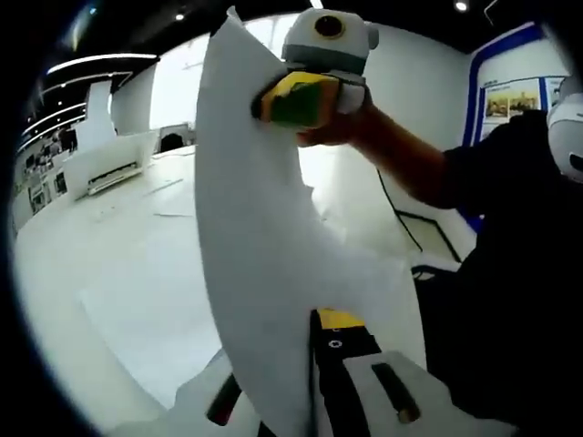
Query: Report the depth value at the spot at pixel <350, 250>.
A. 278 mm
B. 526 mm
C. 996 mm
Result: A.
Query: Report the depth value at the spot at pixel <311, 67>.
A. 366 mm
B. 221 mm
C. 133 mm
D. 80 mm
Result: C.
Query: Report the depth value at the spot at pixel <408, 70>.
A. 1067 mm
B. 720 mm
C. 486 mm
D. 1581 mm
Result: D.
